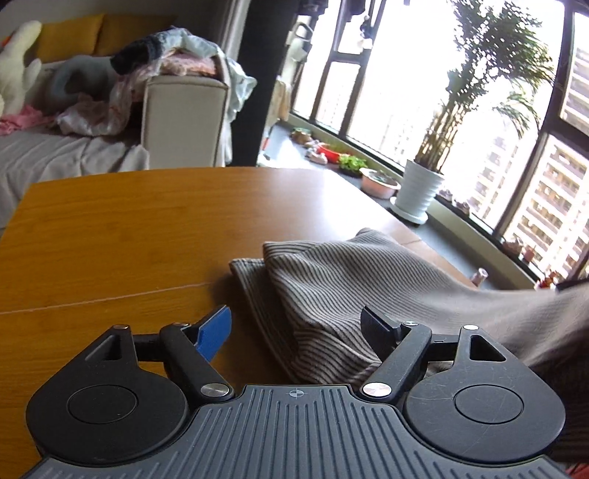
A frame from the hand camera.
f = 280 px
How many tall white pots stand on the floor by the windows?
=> Just one
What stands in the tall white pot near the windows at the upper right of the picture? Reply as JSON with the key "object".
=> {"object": "plant"}
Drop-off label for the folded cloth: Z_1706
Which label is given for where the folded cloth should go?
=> The folded cloth should go to Z_1706.
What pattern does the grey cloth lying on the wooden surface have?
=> The grey cloth has thin stripes.
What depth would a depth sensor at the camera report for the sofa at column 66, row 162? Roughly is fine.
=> 0.5 m
